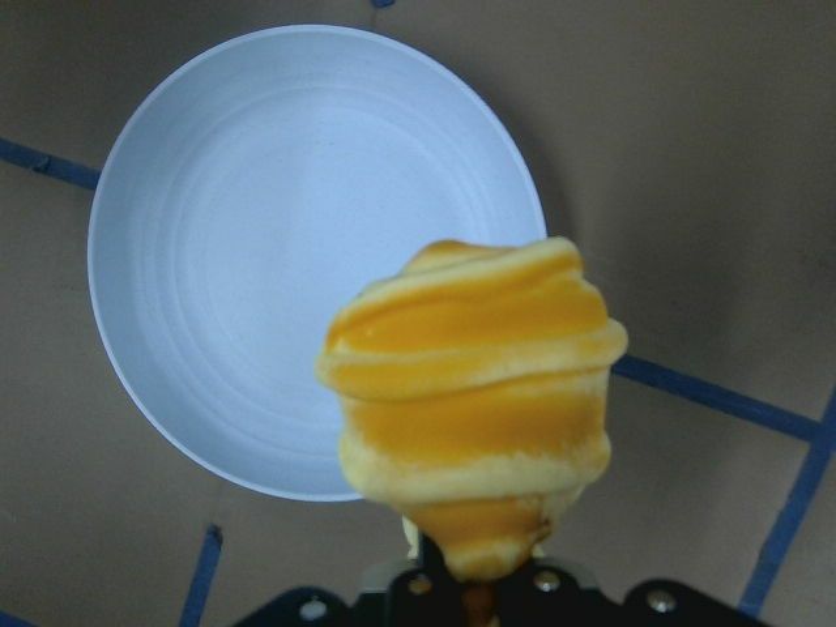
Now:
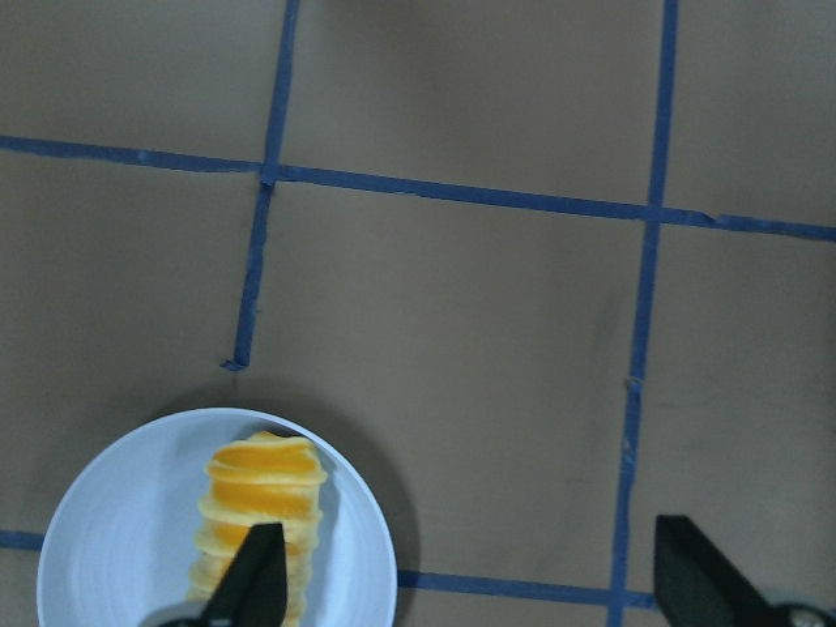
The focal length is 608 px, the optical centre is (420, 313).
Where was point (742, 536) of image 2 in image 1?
out of view
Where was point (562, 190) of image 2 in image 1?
out of view
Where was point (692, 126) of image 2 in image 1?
out of view
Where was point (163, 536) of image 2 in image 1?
[249, 208]
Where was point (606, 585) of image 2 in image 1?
[815, 413]
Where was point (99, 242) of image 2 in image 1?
out of view
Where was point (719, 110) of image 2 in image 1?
out of view
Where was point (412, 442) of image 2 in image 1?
[596, 157]
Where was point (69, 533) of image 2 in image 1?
[136, 167]
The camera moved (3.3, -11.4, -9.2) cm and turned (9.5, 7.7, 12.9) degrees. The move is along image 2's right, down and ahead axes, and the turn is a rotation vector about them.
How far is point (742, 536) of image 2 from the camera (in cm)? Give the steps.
In image 1: out of view, so can't triangulate
Depth ≈ 37.5 cm
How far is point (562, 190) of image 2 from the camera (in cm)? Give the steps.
In image 1: out of view, so can't triangulate
Depth ≈ 38.4 cm
